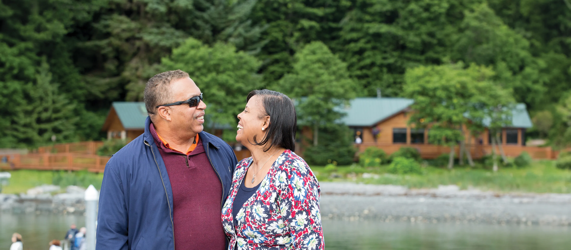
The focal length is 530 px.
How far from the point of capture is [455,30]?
143 feet

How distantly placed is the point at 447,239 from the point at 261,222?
15500 millimetres

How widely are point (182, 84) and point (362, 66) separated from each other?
132ft

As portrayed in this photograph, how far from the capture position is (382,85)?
41125 millimetres

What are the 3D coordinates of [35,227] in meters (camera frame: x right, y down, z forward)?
(-8.54, 3.50, 18.12)

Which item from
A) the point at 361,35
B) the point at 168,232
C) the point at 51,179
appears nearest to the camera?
the point at 168,232

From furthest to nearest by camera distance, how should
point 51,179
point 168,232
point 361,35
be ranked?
point 361,35, point 51,179, point 168,232

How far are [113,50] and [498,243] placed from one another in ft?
94.7

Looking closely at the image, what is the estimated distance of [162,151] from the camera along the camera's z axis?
3.16 m

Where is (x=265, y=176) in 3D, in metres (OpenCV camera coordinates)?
(-0.11, 0.29, 2.99)

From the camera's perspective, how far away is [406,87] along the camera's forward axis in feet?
96.0

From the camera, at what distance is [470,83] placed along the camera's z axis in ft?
90.8

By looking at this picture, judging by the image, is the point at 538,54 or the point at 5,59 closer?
the point at 5,59

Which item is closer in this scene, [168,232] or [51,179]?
[168,232]

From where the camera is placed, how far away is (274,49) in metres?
41.1

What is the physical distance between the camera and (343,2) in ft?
138

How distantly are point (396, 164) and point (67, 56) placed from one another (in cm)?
2374

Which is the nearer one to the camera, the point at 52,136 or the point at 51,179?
the point at 51,179

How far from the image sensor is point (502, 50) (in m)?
40.8

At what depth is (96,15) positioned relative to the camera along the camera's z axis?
38.8 m

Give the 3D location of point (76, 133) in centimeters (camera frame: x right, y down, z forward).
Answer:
(-1356, 56, 3441)

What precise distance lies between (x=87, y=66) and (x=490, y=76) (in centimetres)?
2823

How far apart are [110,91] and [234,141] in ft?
40.1
